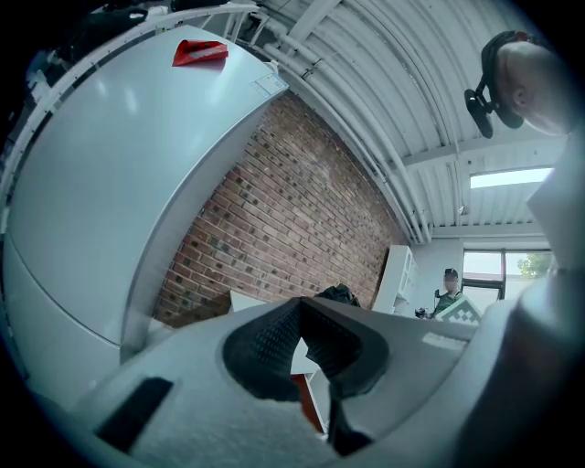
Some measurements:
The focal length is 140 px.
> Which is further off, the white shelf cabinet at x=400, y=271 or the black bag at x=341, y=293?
the white shelf cabinet
